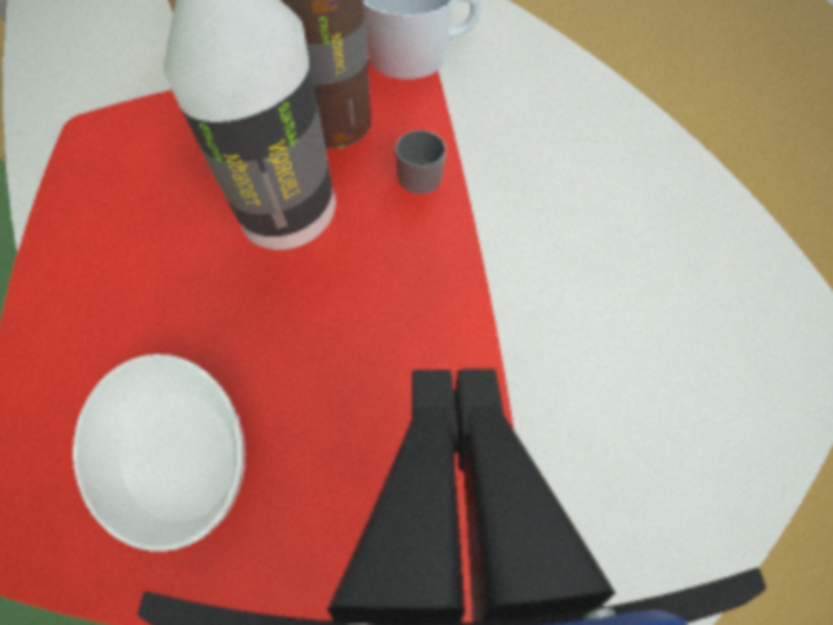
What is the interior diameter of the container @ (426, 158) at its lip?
30 mm
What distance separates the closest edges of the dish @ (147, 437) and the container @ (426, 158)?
168 mm
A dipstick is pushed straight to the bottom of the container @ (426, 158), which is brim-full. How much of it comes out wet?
27 mm
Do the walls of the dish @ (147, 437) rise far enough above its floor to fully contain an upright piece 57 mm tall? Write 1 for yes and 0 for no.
0
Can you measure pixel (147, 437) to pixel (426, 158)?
254 mm
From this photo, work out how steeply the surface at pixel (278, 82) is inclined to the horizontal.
90°
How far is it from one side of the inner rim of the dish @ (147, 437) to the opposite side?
99 mm
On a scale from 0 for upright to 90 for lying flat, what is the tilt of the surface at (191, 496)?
90°
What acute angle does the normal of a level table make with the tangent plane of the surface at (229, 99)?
0°
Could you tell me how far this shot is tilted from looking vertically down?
22°
